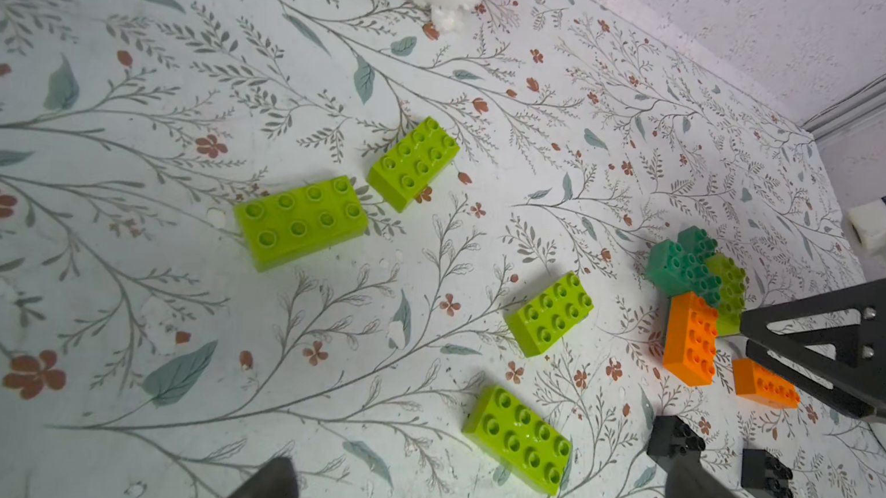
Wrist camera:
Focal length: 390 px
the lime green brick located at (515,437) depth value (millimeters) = 227
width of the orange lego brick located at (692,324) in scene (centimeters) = 3.9
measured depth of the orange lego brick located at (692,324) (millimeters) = 317
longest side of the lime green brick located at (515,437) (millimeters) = 66
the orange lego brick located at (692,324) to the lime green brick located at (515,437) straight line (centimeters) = 18.3
